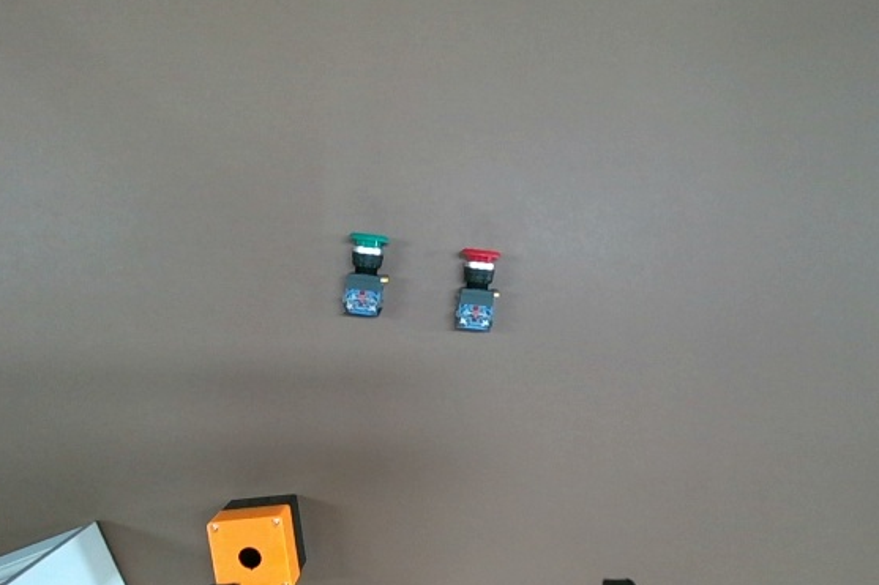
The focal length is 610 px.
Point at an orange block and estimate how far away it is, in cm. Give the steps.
Pixel: (258, 549)
Opposite edges: (211, 553), (302, 540)
Span in the image = sqrt((302 - 211)**2 + (553 - 540)**2) = 92 px
Actual span ~ 8.6 cm
Distance = focal length * actual span / span in the image = 610 * 8.6 / 92 = 57.0 cm
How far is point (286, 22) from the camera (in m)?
0.570
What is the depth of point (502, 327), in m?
0.618
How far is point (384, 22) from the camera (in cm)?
57.2
